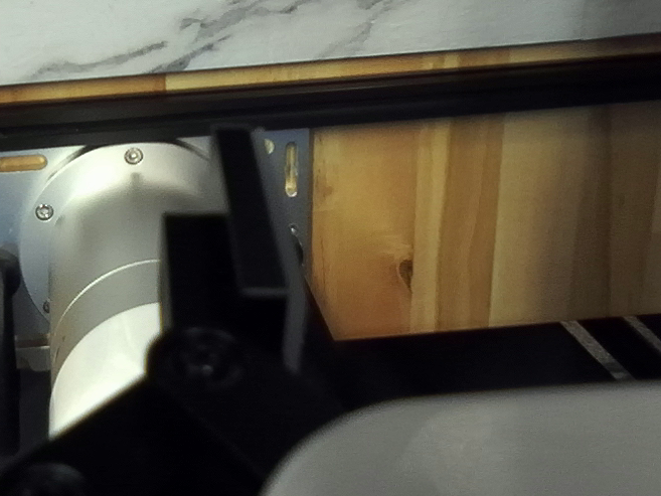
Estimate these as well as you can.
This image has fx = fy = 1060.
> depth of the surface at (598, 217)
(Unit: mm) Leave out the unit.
628
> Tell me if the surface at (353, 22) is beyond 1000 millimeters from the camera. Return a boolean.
False
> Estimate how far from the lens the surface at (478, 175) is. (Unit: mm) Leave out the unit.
599
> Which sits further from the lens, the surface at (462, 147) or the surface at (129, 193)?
surface at (462, 147)
